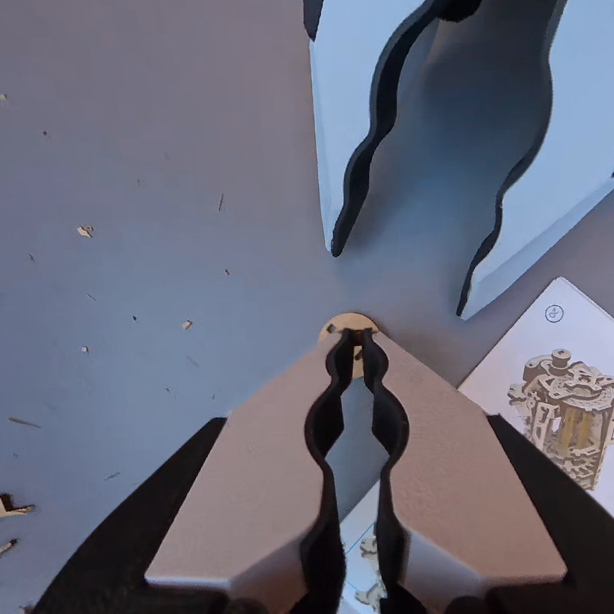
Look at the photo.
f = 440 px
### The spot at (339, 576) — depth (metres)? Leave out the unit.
0.163

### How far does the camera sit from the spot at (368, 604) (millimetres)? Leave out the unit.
159

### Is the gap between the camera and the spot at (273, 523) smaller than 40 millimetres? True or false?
false

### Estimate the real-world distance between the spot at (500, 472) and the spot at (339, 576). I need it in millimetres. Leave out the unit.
122

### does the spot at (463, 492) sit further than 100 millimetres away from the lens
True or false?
false

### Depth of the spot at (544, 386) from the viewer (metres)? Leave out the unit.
0.152

